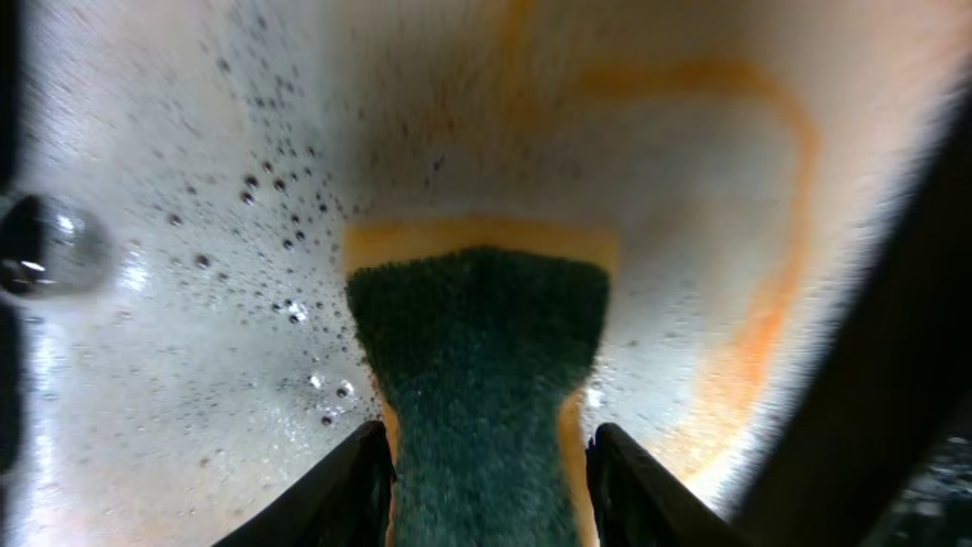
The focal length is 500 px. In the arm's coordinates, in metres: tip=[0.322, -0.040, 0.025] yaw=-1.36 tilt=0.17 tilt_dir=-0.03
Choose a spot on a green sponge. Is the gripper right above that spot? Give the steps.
Green sponge: pixel (479, 365)
Spot straight below the gripper: (482, 397)
Error right in the image ≈ 0.000 m
Error up in the image ≈ 0.008 m
Image right, in the arm's axes = (cos(yaw), sin(yaw)) = (cos(-1.36), sin(-1.36)) = (0.209, -0.978)
Image up, in the arm's axes = (-sin(yaw), cos(yaw)) = (0.978, 0.209)
Move = error right * image right + error up * image up = 0.000 * (0.209, -0.978) + 0.008 * (0.978, 0.209) = (0.008, 0.002) m
New position = tip + move = (0.322, -0.040) + (0.008, 0.002) = (0.330, -0.038) m
Distance to move = sqrt(0.008^2 + 0.002^2) = 0.008 m
Lined up (within 0.02 m)? 0.008 < 0.02, so yes
